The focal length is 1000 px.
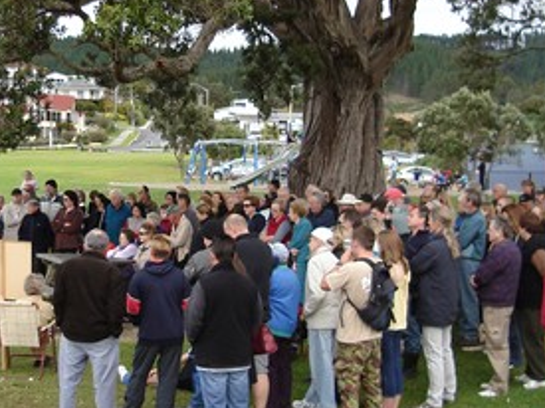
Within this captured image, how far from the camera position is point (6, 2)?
1353 centimetres

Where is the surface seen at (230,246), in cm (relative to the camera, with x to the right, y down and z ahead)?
(-33, 34, 798)

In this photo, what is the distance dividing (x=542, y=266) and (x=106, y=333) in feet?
14.9

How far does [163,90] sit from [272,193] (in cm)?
1084

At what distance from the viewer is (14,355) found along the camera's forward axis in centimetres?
1160

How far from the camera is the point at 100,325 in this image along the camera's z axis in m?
8.28

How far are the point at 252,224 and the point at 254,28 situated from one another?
11.8m

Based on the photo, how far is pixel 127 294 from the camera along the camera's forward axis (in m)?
8.68

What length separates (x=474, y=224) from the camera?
11.4 meters

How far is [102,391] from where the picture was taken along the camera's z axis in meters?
8.40

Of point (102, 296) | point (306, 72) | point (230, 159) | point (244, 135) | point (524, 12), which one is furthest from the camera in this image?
point (244, 135)

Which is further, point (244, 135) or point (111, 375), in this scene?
point (244, 135)

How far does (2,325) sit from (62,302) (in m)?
2.82

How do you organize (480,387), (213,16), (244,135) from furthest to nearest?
(244,135) > (213,16) > (480,387)

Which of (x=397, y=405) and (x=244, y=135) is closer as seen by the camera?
(x=397, y=405)

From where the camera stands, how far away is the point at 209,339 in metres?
7.79

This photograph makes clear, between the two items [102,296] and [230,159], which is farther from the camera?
[230,159]

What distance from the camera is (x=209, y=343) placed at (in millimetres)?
7788

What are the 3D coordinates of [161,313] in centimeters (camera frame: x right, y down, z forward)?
(-96, 95, 866)

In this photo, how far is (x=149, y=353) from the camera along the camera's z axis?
8.97 meters

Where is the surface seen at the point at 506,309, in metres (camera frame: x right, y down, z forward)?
(2.25, 1.02, 10.04)

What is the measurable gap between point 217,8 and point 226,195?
9.61ft

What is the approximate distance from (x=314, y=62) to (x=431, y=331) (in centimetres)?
1210
